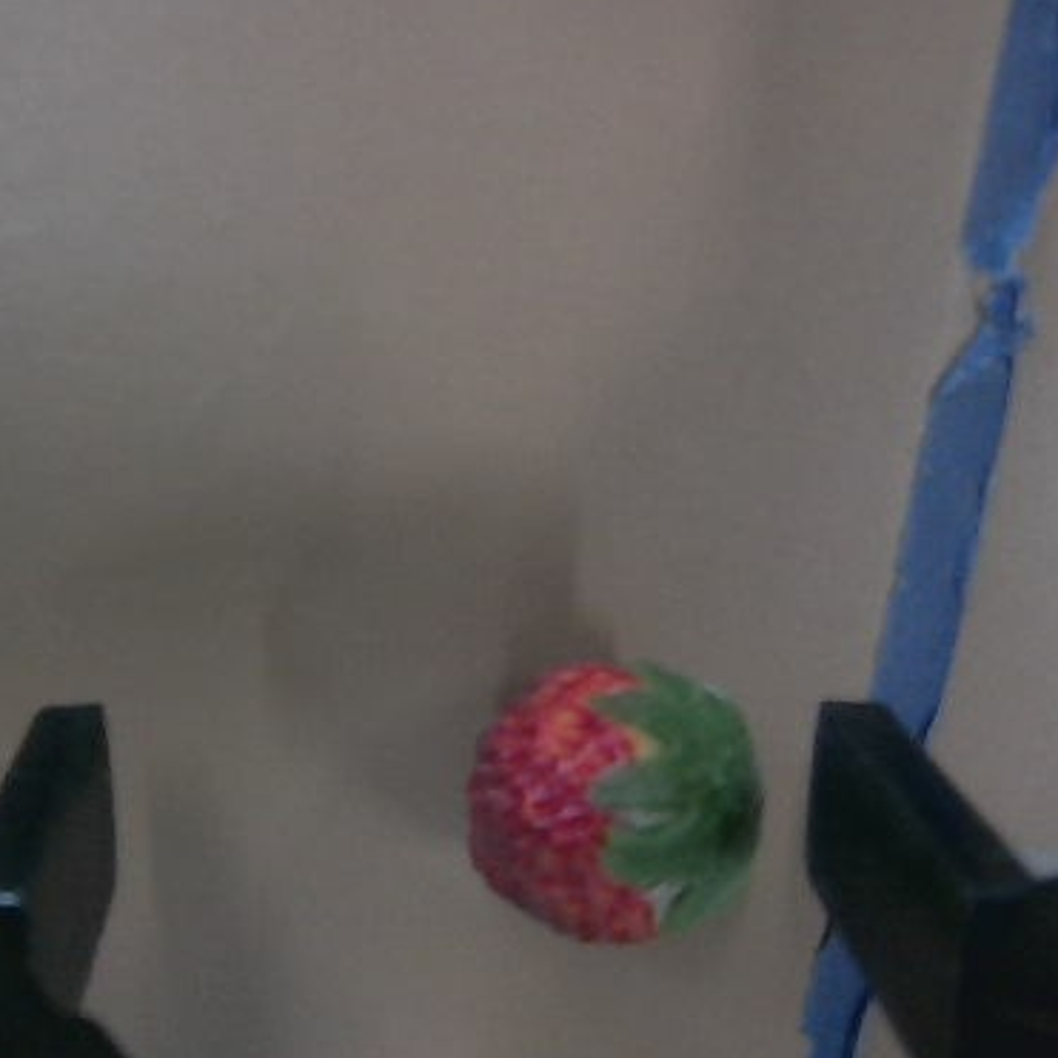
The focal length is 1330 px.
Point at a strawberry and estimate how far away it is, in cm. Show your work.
Location: (614, 797)
Edge pixels: (471, 802), (759, 802)
Size in pixels = 759 − 471 = 288 px
Actual size ≈ 3.2 cm
Distance = focal length × actual size ÷ size in pixels = 1330 × 3.2 ÷ 288 = 14.8 cm
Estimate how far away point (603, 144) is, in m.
0.149
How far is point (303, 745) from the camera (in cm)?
16.9
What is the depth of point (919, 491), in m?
0.162
